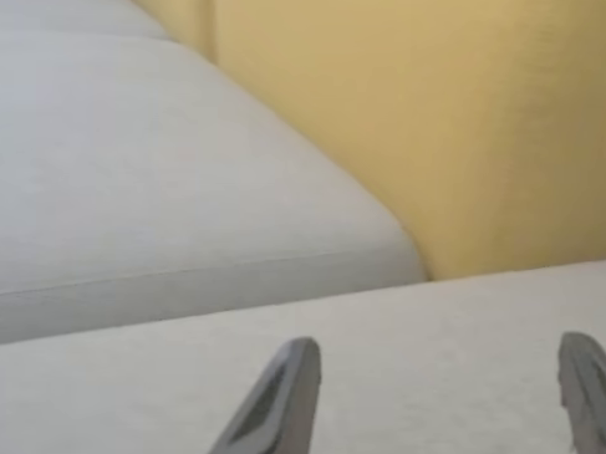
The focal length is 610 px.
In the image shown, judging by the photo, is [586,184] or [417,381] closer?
[417,381]

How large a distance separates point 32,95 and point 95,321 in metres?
0.467

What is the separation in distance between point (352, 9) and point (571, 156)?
39.1cm

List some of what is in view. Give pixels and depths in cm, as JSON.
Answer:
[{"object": "yellow backrest", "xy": [484, 77], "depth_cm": 59.0}]

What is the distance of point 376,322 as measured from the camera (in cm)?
39.6

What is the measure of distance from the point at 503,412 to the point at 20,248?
0.410 metres

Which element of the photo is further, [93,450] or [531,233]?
[531,233]

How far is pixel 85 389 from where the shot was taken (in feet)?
1.074

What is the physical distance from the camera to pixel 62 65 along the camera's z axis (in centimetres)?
107.4

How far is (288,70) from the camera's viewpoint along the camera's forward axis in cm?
108.3

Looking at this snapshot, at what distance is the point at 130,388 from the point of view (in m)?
0.328

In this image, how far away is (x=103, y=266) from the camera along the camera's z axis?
534 millimetres

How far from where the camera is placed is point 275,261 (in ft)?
1.883

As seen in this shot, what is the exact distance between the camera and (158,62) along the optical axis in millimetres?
1189

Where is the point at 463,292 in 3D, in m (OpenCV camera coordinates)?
(0.120, 0.049, 0.445)

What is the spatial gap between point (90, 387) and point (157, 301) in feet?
0.684

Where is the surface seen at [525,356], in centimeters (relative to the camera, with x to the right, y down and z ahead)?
(13.7, 7.9, 35.4)

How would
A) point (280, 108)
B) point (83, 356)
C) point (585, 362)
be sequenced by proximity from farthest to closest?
point (280, 108)
point (83, 356)
point (585, 362)
